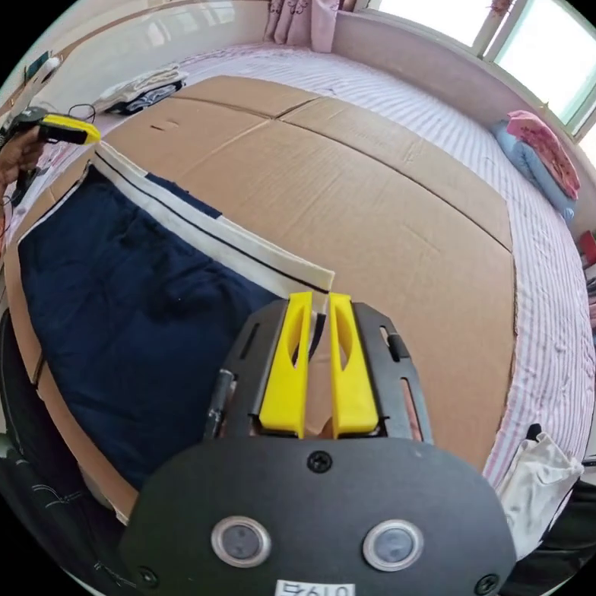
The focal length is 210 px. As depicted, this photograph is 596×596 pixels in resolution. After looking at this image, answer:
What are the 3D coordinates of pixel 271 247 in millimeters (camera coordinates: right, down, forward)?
(-37, -69, 290)

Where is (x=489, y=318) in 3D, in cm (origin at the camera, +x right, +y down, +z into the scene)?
(34.1, 3.7, 28.3)

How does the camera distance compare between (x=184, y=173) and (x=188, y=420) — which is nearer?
(x=188, y=420)

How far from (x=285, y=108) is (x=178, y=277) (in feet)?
1.897

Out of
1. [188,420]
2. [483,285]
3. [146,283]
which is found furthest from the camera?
[483,285]

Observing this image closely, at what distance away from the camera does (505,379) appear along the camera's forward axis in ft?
0.778

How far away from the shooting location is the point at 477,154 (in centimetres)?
57.4

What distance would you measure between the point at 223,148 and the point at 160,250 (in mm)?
288

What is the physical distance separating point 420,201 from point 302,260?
1.007 ft

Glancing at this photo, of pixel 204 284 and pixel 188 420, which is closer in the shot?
pixel 188 420

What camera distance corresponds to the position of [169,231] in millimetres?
270

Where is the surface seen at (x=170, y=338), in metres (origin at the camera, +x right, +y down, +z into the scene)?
(-0.154, 0.048, 0.232)

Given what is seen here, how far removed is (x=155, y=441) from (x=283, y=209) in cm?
37.2

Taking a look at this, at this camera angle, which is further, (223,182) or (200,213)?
(223,182)

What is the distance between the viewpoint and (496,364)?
0.249m

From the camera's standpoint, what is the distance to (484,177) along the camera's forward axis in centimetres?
50.0

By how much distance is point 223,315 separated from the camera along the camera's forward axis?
9.66 inches

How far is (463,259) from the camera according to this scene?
1.073 feet

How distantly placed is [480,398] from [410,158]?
0.560 m

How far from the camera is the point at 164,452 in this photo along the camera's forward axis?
0.182m

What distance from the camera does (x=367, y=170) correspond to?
15.51 inches

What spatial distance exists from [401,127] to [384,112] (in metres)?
0.155

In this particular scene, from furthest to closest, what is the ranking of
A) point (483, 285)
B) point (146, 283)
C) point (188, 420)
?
point (483, 285), point (146, 283), point (188, 420)
